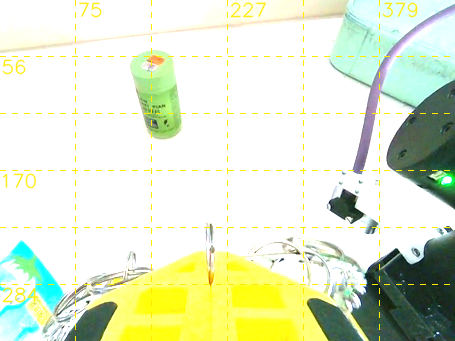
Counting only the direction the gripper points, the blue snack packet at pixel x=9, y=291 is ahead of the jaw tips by 0.131 m.
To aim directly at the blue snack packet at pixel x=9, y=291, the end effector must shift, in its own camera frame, down.
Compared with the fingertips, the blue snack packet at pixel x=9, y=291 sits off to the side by 0.190 m to the left.
